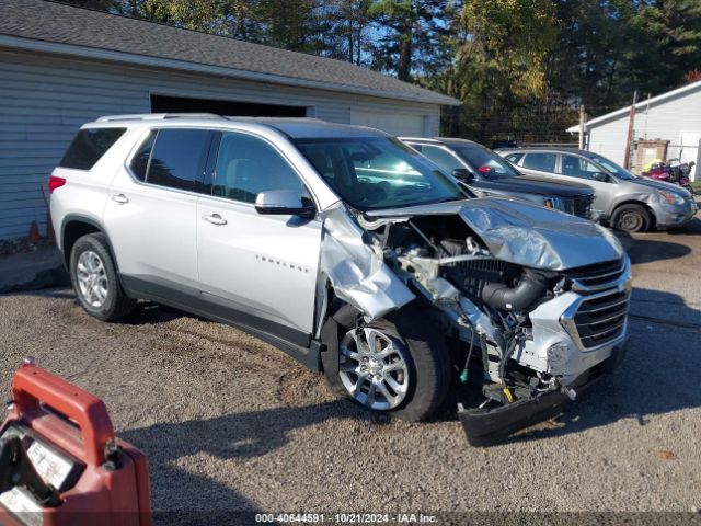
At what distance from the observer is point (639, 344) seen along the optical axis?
17.4ft

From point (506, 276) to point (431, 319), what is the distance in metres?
0.53

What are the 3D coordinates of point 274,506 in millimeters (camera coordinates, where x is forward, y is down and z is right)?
(3064, 1231, -385)

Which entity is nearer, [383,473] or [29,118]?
[383,473]

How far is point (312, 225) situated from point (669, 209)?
954 centimetres

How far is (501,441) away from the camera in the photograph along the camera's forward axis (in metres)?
3.66

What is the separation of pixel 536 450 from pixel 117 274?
12.5 ft

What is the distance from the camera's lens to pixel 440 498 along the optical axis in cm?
316

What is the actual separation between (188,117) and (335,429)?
117 inches

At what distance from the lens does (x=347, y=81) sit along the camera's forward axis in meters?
16.7

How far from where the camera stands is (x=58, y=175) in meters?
5.96

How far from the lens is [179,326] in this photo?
5.76 metres

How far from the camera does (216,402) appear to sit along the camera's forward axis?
4184 mm

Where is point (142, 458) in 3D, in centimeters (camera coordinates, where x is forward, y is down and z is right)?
(224, 72, -77)

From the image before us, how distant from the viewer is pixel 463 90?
112ft

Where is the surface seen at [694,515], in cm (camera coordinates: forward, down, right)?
(303, 126, 172)

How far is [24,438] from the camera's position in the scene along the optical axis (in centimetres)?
234

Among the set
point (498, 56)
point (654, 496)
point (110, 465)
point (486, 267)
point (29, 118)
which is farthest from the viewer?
point (498, 56)

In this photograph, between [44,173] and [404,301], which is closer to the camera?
[404,301]

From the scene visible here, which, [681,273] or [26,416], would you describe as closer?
[26,416]

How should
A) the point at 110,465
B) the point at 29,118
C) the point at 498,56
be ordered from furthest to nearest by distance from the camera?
the point at 498,56
the point at 29,118
the point at 110,465

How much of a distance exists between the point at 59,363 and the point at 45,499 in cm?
307

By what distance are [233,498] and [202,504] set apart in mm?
161
